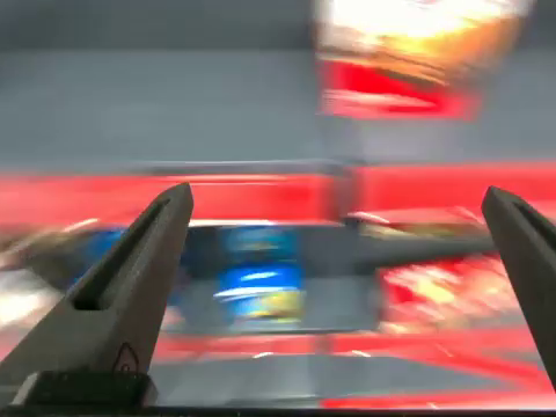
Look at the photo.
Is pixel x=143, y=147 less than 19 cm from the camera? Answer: No.
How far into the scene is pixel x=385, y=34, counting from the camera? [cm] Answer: About 25.9 cm.
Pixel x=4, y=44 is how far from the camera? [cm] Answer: About 37.4 cm.
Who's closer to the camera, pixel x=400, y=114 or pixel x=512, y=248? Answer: Pixel x=512, y=248.
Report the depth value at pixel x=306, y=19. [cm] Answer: About 38.4 cm.
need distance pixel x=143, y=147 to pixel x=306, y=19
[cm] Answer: About 21.3 cm.
